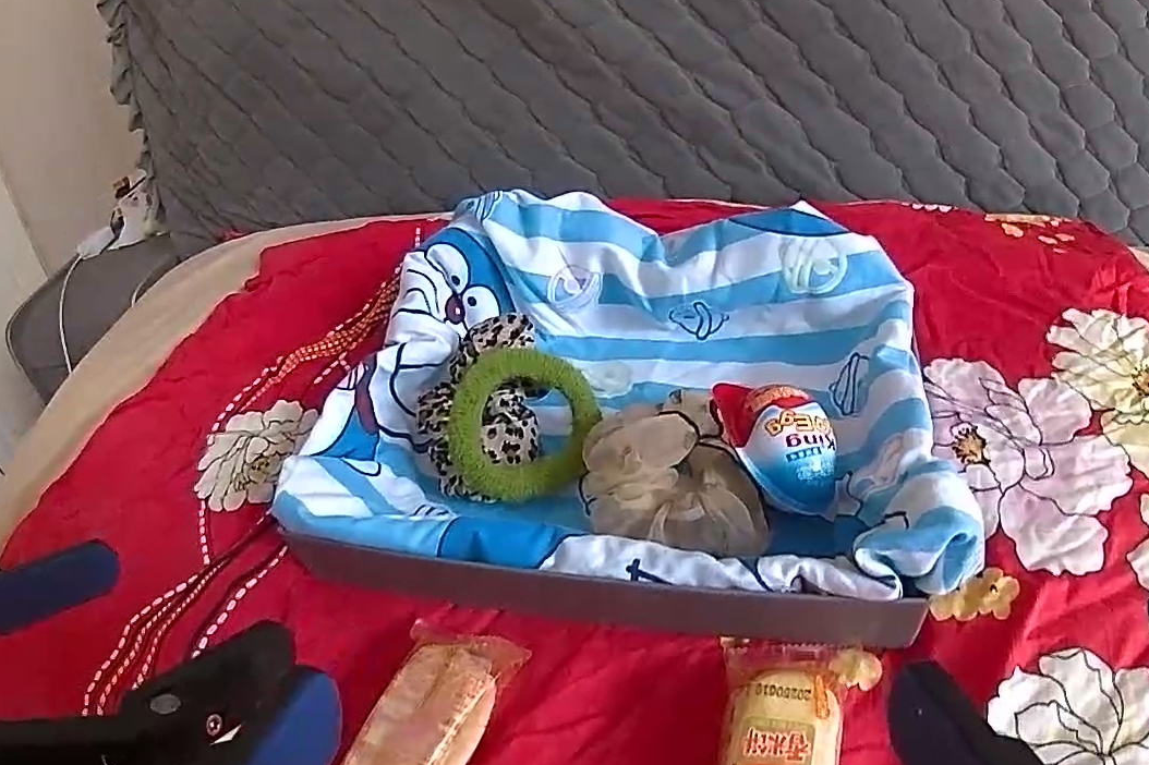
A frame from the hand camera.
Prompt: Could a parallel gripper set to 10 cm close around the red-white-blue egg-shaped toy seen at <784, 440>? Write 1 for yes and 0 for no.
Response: 1

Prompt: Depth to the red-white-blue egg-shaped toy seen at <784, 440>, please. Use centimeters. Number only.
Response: 28.5

